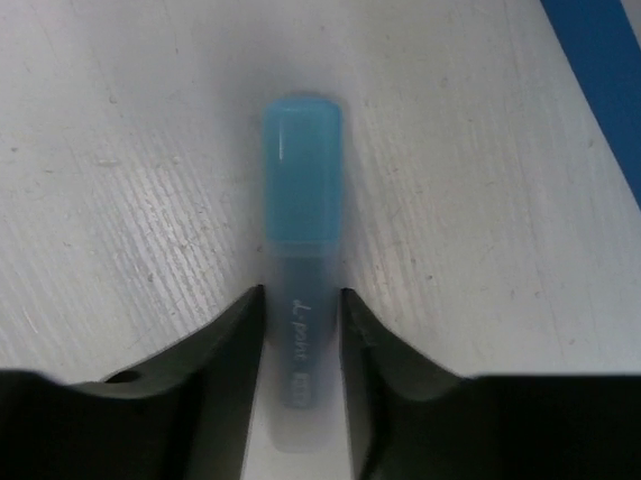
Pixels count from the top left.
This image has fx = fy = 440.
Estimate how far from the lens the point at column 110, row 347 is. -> roughly 6.0 inches
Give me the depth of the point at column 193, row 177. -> roughly 5.5 inches
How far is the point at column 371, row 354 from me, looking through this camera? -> roughly 3.5 inches
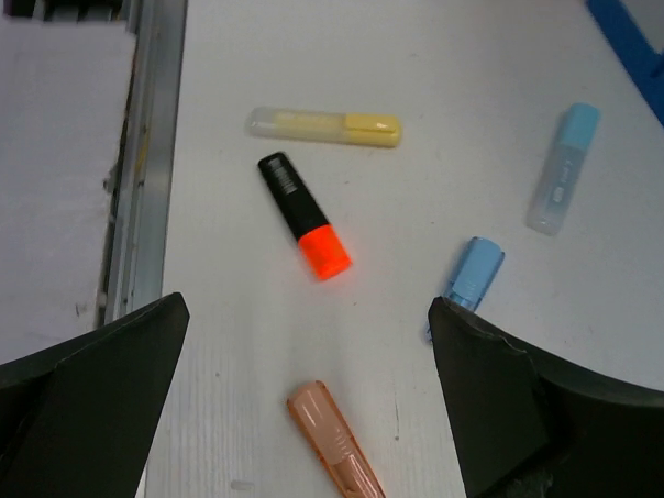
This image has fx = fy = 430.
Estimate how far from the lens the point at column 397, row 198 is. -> roughly 13.0 inches
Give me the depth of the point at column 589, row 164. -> roughly 13.8 inches
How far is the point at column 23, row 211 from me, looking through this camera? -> roughly 12.2 inches
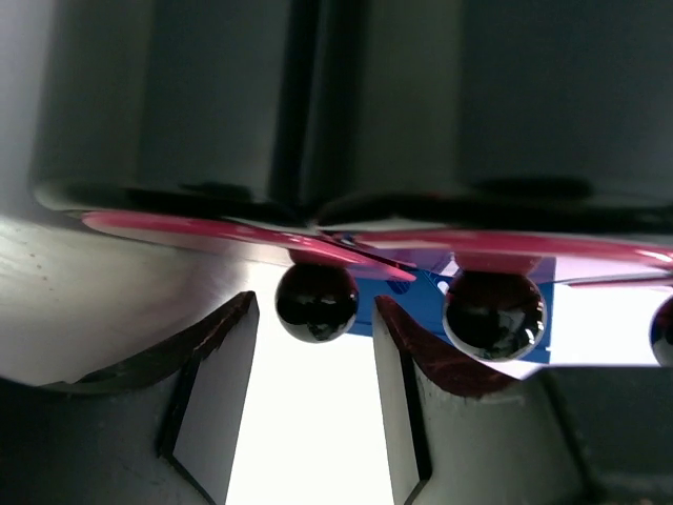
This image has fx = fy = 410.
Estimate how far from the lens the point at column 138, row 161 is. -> roughly 2.4 inches
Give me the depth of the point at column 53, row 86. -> roughly 2.7 inches
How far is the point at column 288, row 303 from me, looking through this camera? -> roughly 5.6 inches
